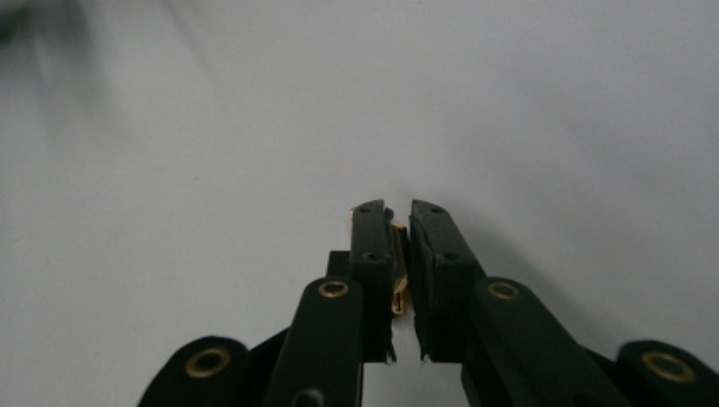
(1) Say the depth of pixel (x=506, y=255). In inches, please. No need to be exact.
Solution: 4 inches
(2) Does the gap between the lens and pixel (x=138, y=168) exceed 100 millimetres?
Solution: yes
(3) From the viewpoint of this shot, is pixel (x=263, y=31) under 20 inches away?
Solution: yes
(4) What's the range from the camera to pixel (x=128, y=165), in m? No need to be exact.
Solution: 0.19 metres
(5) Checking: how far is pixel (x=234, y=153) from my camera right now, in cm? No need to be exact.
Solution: 17 centimetres
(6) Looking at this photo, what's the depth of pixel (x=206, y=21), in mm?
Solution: 211 millimetres
